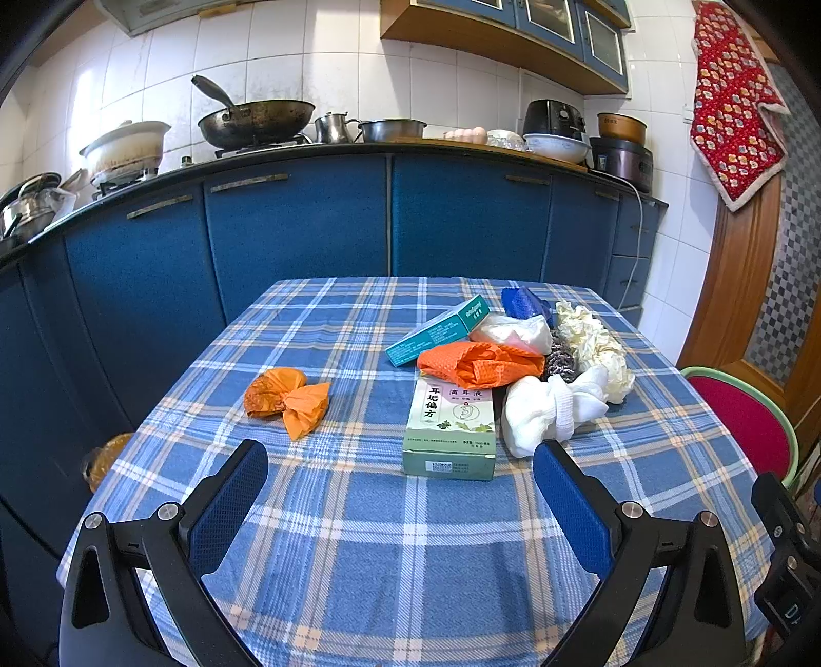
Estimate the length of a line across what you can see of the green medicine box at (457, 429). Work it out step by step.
Real size ≈ 5.6 cm
Edges: (406, 424), (495, 433)
Size in pixels = sqrt((495 - 406)^2 + (433 - 424)^2) = 89 px
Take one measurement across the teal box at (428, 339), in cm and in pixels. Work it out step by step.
Real size ≈ 10.2 cm
Edges: (389, 361), (488, 307)
Size in pixels = sqrt((488 - 389)^2 + (361 - 307)^2) = 113 px
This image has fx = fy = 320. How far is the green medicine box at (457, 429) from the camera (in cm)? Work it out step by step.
Depth = focal length * real size / size in pixels = 320 * 5.6 / 89 = 20.1 cm
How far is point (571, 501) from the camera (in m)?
0.075
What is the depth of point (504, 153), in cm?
62.0
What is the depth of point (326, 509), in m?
0.167
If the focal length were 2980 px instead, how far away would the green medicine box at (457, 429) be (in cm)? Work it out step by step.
Depth = focal length * real size / size in pixels = 2980 * 5.6 / 89 = 187.5 cm
